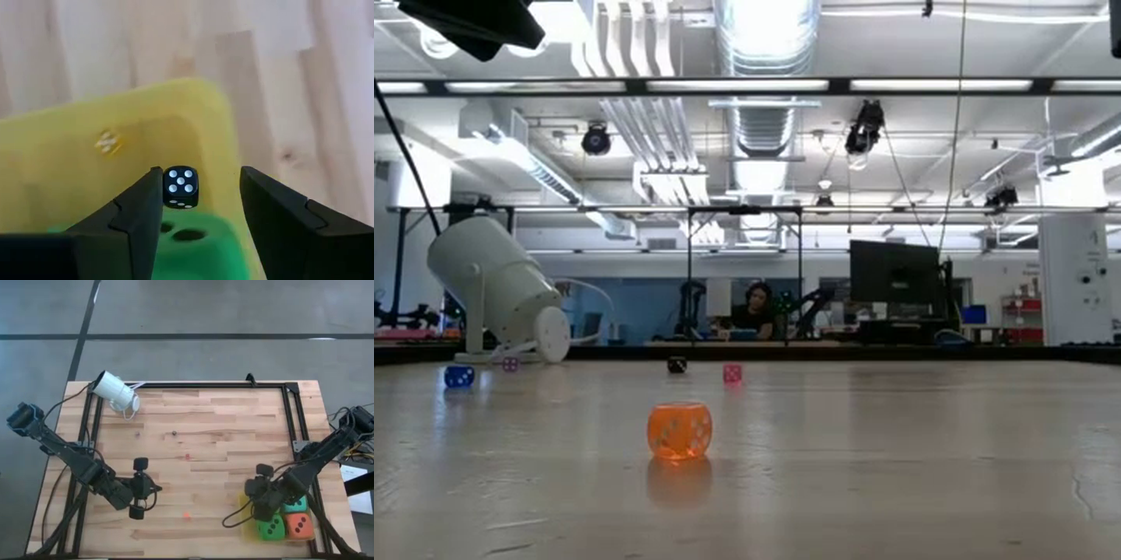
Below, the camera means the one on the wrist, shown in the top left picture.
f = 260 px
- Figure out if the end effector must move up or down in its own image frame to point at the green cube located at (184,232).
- down
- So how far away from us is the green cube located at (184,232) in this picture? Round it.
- about 7 in
